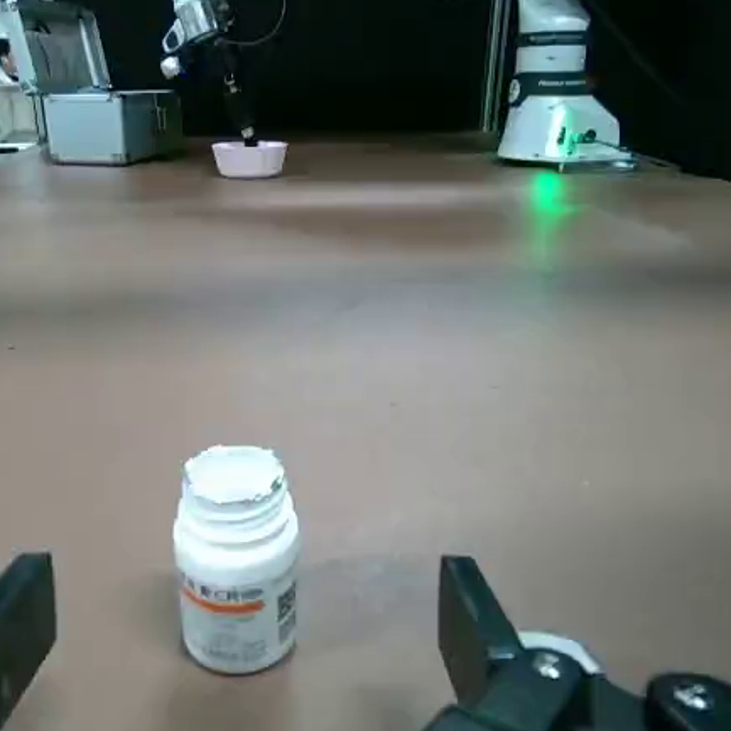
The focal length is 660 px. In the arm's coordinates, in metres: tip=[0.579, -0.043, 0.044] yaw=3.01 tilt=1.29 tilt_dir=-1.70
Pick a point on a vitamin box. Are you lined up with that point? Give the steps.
Vitamin box: at (235, 563)
Going straight down, the gripper lands at: (259, 693)
Gap right in the image ≈ -0.004 m
Gap up in the image ≈ 0.007 m
Image right, in the arm's axes = (cos(yaw), sin(yaw)) = (cos(3.01), sin(3.01)) = (-0.991, 0.131)
Image up, in the arm's axes = (-sin(yaw), cos(yaw)) = (-0.131, -0.991)
Move = gap right × image right + gap up × image up = -0.004 × (-0.991, 0.131) + 0.007 × (-0.131, -0.991) = (0.003, -0.007) m
New position = tip + move = (0.579, -0.043) + (0.003, -0.007) = (0.582, -0.050) m
Distance to move = √(0.003² + (-0.007)²) = 0.008 m
Lined up (within 0.02 m)? 0.008 < 0.02, so yes
